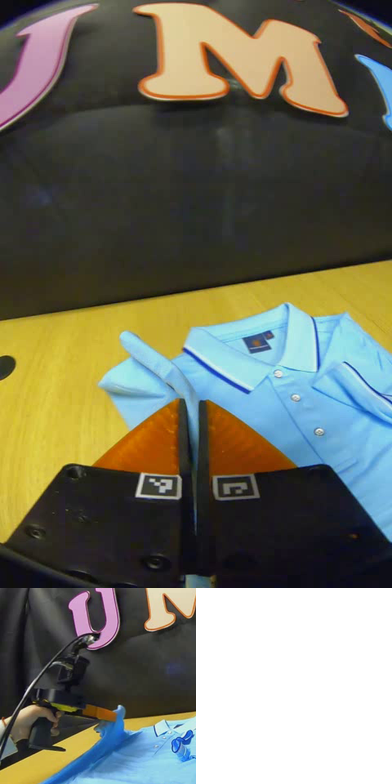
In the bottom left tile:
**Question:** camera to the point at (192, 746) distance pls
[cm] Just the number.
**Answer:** 37.7

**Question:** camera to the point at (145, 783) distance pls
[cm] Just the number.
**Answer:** 32.1

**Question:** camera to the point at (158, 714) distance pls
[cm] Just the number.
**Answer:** 78.1

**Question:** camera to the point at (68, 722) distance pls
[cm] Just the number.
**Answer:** 106.8

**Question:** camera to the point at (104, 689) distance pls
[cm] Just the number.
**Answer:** 90.1

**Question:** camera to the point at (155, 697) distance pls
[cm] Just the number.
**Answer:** 76.6

